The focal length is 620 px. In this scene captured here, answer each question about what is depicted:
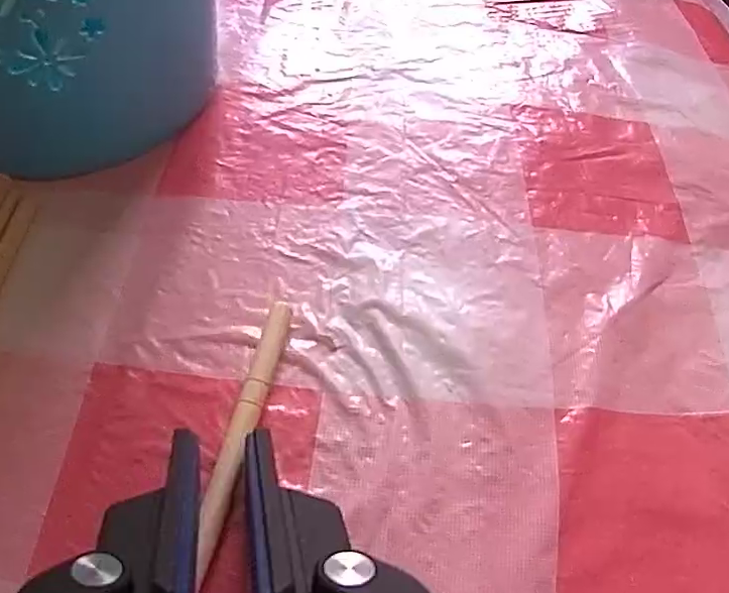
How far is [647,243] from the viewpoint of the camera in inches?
6.80

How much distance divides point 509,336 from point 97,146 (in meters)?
0.128

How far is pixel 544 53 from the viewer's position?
0.227m

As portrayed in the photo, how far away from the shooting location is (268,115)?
0.194m

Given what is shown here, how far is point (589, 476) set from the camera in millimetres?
130

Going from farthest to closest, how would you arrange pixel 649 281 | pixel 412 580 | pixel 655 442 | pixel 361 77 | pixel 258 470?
pixel 361 77 → pixel 649 281 → pixel 655 442 → pixel 258 470 → pixel 412 580

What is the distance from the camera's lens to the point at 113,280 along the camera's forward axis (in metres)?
0.153

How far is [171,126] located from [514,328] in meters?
0.118

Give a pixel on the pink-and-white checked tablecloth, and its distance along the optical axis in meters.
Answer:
[578,250], 0.170 meters

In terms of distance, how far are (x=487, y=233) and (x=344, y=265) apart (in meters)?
0.042

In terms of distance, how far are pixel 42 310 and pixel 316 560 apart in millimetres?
103

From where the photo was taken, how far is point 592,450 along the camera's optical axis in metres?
0.134

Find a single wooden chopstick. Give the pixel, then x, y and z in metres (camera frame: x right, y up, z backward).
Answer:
(262, 366), at (-0.023, -0.016, -0.142)

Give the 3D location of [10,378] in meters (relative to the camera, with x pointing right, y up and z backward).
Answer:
(-0.086, -0.021, -0.133)

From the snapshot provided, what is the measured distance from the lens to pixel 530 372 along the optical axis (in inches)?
5.74

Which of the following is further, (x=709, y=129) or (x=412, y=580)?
(x=709, y=129)

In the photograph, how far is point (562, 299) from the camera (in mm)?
159

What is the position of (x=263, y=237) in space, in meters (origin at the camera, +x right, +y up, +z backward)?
(-0.027, 0.016, -0.165)

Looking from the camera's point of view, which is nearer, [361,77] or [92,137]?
[92,137]
